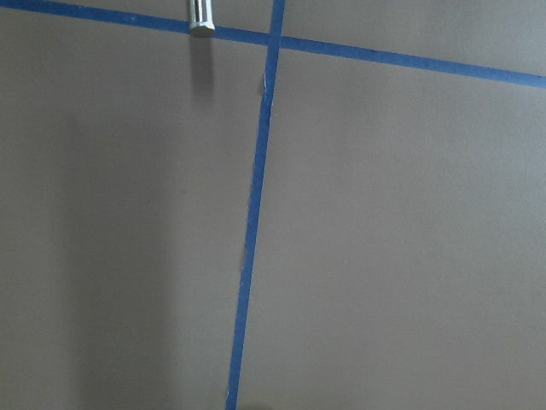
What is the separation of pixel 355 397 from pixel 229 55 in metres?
0.337

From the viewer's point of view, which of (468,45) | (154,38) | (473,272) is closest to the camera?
(154,38)

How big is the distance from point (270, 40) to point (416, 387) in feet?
1.158

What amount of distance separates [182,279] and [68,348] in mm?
116

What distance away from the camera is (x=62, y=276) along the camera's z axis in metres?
0.340

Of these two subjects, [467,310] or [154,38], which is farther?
[467,310]

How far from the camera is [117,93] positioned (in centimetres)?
32.9

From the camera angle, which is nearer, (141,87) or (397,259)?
(141,87)

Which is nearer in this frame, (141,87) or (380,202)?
(141,87)

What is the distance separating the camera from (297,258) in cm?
36.0

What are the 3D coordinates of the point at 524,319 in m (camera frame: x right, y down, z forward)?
(0.248, 0.115, 0.390)

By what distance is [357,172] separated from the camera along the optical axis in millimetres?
357

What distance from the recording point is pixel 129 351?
1.158 ft

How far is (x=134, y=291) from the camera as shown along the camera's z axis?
1.141 feet

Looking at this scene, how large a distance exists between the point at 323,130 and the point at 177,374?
0.258 metres

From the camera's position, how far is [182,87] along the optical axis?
1.095 ft

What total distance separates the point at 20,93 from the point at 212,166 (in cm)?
16.5

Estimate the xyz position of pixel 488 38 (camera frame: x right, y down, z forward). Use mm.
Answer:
(194, -150, 357)

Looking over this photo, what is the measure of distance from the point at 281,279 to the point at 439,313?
15.8cm

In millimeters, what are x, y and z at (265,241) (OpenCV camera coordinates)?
(-8, 34, 355)

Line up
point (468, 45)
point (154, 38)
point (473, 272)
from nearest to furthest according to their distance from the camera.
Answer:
point (154, 38) → point (468, 45) → point (473, 272)

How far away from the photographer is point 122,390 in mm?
356

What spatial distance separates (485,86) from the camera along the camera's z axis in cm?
36.1
